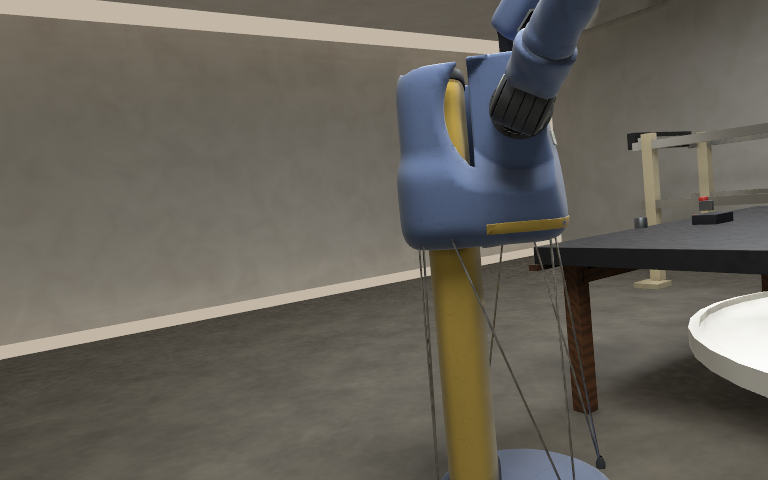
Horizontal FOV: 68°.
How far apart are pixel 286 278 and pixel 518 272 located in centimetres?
297.7

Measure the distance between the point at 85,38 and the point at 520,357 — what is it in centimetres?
560.5

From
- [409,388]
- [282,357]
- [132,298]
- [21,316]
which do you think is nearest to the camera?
[409,388]

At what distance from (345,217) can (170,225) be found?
2339mm

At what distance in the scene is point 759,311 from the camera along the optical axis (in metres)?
1.317

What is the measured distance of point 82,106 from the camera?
613.4 cm

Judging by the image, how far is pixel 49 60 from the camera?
19.567 feet

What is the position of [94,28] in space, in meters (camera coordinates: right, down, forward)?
(-3.132, -2.288, 6.198)

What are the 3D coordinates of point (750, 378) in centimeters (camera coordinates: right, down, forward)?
(59.6, 22.5, 93.2)

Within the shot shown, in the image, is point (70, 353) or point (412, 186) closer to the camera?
point (412, 186)

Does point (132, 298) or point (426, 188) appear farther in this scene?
point (132, 298)

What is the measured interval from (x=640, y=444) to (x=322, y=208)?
590.1 cm

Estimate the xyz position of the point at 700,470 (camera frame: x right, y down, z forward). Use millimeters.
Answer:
(1121, 816, 2029)

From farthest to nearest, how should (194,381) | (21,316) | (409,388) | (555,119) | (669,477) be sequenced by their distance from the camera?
(555,119) > (21,316) > (194,381) > (409,388) > (669,477)

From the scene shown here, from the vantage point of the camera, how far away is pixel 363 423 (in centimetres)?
277.1

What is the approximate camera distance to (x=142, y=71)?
6469 millimetres

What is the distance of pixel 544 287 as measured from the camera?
19.663ft

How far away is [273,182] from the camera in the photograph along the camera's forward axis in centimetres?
734.6

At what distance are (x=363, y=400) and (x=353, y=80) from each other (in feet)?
19.078

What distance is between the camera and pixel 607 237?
2.746 m

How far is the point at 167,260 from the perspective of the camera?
6621 mm

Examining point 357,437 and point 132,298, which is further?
point 132,298

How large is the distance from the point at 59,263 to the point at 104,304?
0.627 meters
